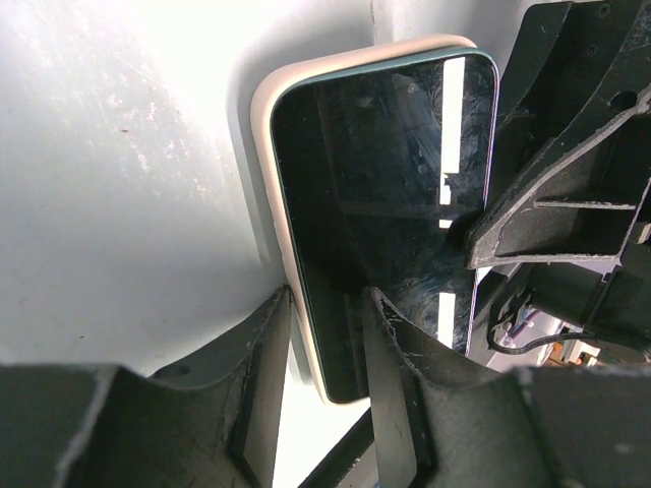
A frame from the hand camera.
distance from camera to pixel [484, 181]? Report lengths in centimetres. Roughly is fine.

15

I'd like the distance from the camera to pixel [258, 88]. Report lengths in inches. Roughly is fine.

4

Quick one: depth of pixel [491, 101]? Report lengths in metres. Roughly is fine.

0.13

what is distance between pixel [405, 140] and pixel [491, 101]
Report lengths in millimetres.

34

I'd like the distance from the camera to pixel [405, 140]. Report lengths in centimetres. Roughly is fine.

13

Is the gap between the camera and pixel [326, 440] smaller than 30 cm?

yes

